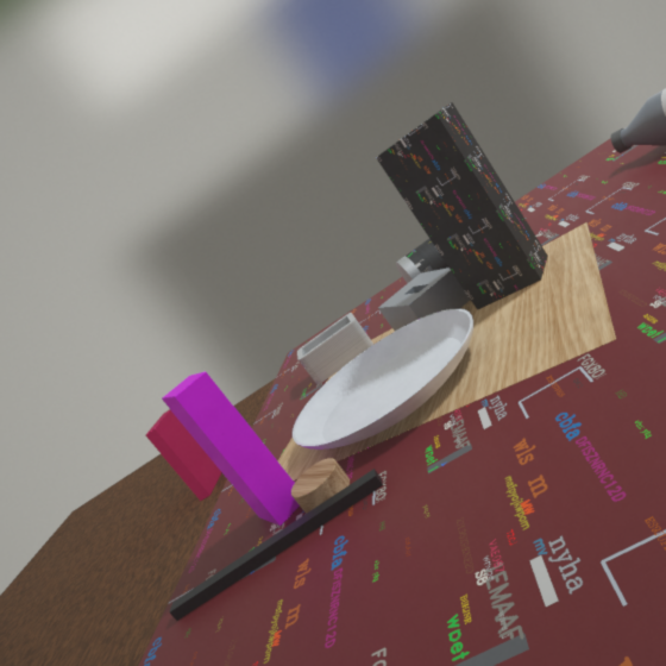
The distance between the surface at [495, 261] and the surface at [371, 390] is 19.8 centimetres.
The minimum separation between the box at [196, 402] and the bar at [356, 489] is 3.0 centimetres.
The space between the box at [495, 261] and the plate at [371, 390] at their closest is 3.7 centimetres.
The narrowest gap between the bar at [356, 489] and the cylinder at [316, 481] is 0.6 centimetres.
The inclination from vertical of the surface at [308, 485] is 89 deg.
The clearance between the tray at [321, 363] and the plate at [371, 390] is 10.0 centimetres.
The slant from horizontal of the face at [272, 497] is 90 deg.
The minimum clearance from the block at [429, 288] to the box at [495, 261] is 1.6 centimetres.
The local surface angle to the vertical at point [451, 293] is 0 deg.
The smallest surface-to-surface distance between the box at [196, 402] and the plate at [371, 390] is 3.9 centimetres.
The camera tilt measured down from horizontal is 11 deg.
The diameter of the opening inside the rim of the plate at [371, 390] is 22.2 centimetres.
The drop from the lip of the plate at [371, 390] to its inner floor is 2.0 centimetres.
